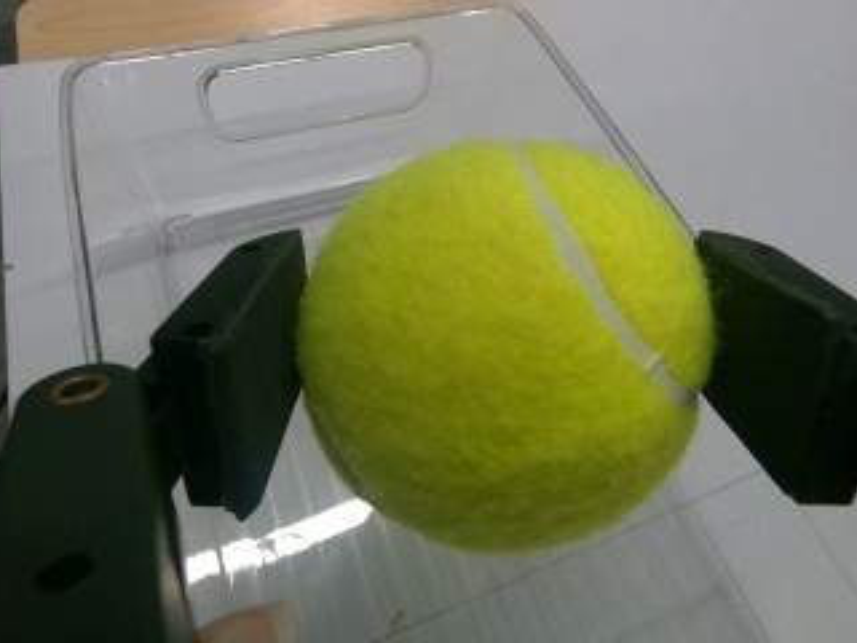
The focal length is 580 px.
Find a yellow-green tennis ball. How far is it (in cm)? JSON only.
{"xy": [504, 325], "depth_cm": 7.8}
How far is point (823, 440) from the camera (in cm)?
8.0
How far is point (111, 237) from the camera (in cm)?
23.7
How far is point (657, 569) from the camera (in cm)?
19.0
